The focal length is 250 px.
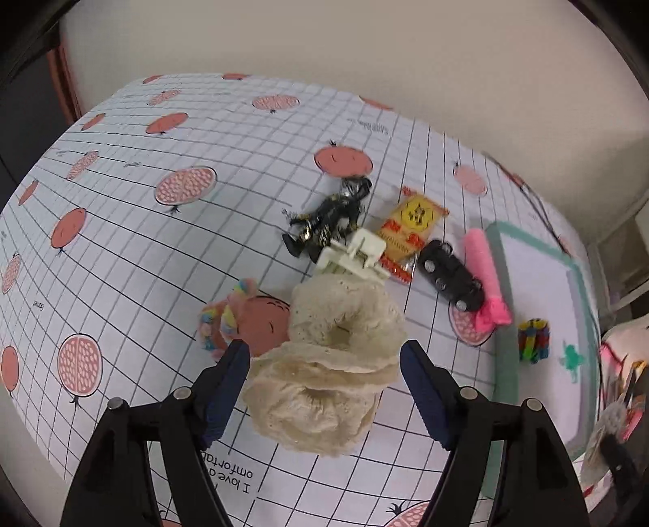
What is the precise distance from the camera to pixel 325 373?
0.13m

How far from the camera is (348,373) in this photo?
130 mm

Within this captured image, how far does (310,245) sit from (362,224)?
2.62 inches

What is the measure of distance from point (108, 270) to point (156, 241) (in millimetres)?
60

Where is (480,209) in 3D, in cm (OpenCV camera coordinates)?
(20.9, -9.4, 27.6)

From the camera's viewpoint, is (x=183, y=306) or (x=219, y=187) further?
(x=219, y=187)

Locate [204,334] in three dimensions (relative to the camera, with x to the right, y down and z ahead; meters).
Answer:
(-0.081, 0.037, 0.154)

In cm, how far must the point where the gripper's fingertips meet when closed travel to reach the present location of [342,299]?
3.5

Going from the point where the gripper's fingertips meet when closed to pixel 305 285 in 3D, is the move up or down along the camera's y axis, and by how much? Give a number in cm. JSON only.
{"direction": "up", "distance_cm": 3.1}

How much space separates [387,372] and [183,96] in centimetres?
52.9

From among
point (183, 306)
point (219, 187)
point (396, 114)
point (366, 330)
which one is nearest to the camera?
point (366, 330)

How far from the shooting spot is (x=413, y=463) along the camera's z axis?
0.480 feet

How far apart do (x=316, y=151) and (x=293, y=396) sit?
0.857 ft

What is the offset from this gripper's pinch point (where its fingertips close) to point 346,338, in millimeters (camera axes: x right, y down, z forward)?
(15, 2, 25)

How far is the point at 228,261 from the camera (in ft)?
0.64

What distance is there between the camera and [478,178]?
310mm

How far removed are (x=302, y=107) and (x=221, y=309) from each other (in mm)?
327

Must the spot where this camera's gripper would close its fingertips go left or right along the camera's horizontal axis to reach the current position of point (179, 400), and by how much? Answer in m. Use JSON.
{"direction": "left", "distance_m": 0.047}

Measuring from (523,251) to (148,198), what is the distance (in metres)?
0.46

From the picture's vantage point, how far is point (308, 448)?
0.13 metres

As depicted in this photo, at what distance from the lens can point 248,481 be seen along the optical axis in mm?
128

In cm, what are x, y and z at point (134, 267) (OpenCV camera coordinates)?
(-17.2, -1.1, 18.0)

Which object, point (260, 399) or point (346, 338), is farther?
point (346, 338)

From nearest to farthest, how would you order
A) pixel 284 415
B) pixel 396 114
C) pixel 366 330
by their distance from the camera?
pixel 284 415 → pixel 366 330 → pixel 396 114

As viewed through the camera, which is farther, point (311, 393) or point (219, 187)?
point (219, 187)

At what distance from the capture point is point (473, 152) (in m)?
0.34

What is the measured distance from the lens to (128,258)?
0.600 ft
